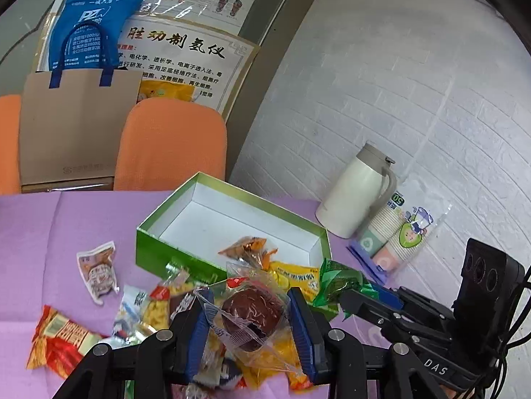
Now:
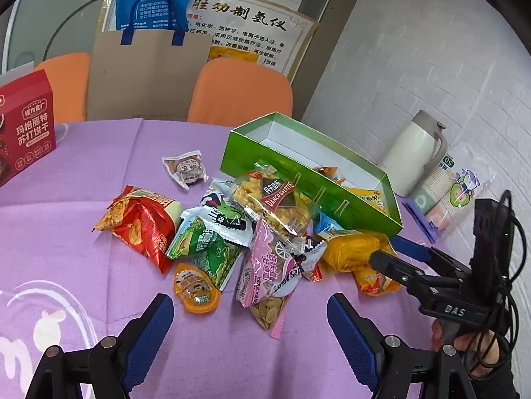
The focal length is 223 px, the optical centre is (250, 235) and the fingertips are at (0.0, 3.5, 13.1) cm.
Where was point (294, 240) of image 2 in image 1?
[208, 372]
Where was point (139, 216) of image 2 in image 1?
[59, 361]
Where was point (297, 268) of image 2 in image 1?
[214, 398]
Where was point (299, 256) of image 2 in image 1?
[214, 388]
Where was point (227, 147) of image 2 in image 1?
[137, 243]
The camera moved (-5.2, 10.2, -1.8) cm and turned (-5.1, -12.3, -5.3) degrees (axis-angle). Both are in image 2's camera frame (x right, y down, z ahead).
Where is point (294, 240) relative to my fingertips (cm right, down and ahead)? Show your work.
Same point in image 1: (208, 372)
Lens distortion: too large to triangulate
Depth ≈ 21.0 cm
Right of the camera = (x - centre x) · depth / focal length = (294 - 250) · 21.0 / 223 = 4.1 cm
Down from the camera = (y - centre y) · depth / focal length = (240 - 235) · 21.0 / 223 = 0.5 cm
Offset = (right, down, depth) - fingertips = (4.1, 0.5, 21.0) - (0.0, 3.5, 13.1) = (4.1, -3.0, 7.9) cm
Between the fingers? no
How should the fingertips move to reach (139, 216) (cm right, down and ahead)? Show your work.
Same point in image 1: (59, 361)
Lens distortion: too large to triangulate
Depth ≈ 18.7 cm
Right of the camera ≈ -10.2 cm
Down from the camera ≈ -1.7 cm
Offset = (right, down, depth) - fingertips = (-10.2, -1.7, 18.7) - (0.0, 3.5, 13.1) = (-10.2, -5.2, 5.6) cm
Between the fingers? no
